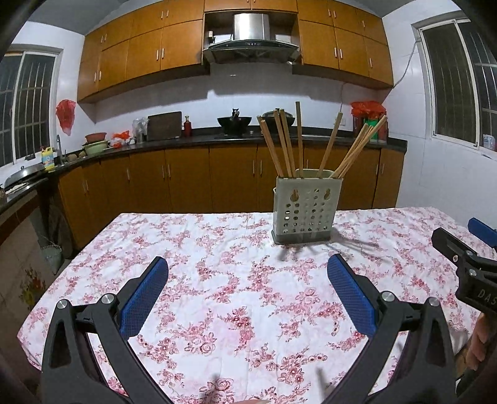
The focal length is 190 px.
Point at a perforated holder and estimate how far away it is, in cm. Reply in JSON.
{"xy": [306, 202], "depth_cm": 35.9}
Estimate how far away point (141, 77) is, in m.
1.38
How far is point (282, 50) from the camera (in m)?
1.33
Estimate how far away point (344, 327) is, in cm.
19.4
